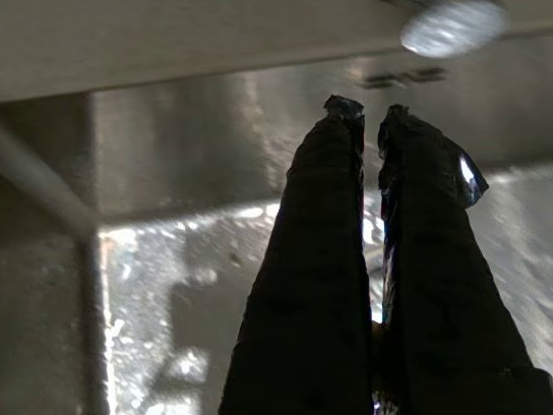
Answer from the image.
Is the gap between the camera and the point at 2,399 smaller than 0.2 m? No
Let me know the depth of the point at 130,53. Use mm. 348
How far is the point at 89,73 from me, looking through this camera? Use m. 0.346
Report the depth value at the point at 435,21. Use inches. 10.8
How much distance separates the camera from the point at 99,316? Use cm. 50.1
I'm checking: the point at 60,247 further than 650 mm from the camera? No
